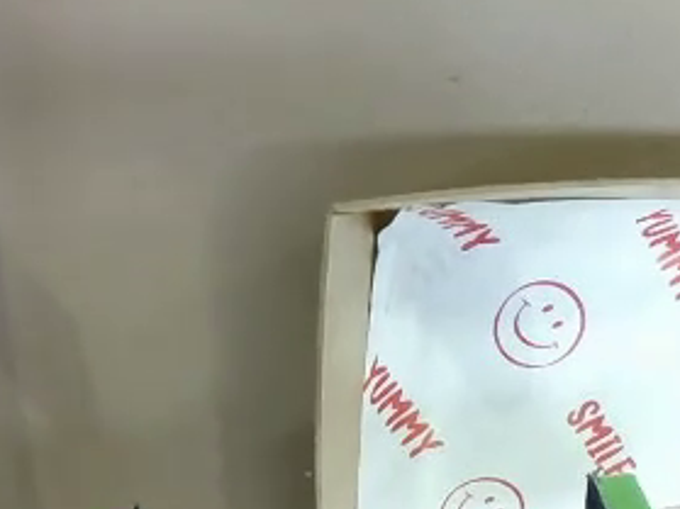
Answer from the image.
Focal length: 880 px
Q1. What's the z-distance of pixel (186, 429) from the camera? Give it in centimeters. Leave out the unit.
A1. 17.5

Q2. What's the distance from my viewpoint to pixel (583, 386)? Give it in centimeters. Leave out the unit.
A2. 17.4

Q3. How far is pixel (264, 317) from where the picture was taken? Give it in centimeters. Leave out the unit.
A3. 16.8

Q4. Report the point-to-point distance between pixel (583, 386) and pixel (186, 429). Give it in centimeters. Leave out the unit.
A4. 8.1

Q5. Compute the depth of pixel (654, 368) in camera coordinates. Give it in centimeters. Leave out the unit.
A5. 17.4

